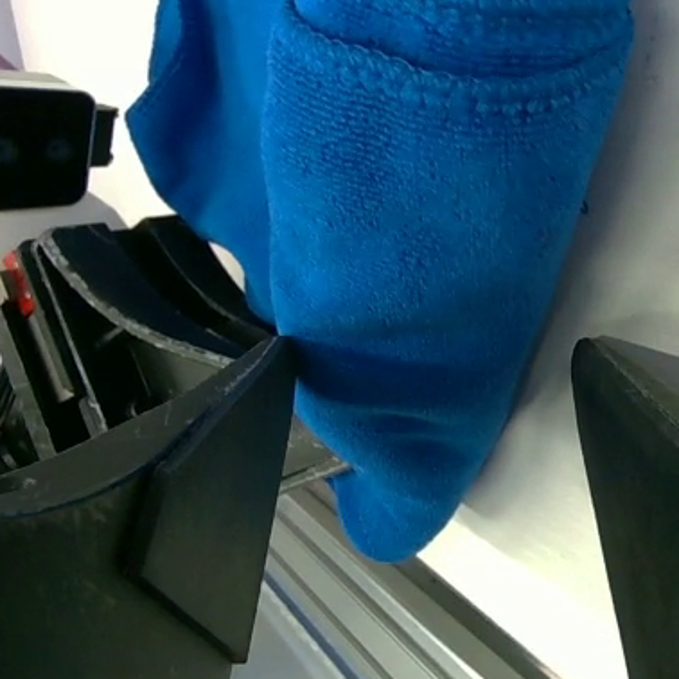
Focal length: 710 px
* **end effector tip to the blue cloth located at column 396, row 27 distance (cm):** 7.0
